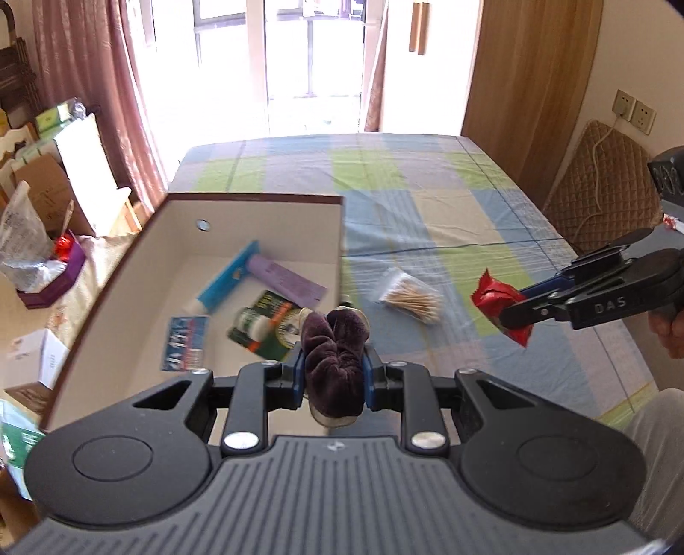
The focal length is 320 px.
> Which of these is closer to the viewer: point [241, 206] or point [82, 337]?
point [82, 337]
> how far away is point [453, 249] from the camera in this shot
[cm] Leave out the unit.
50.2
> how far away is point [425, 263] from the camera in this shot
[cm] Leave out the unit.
47.7
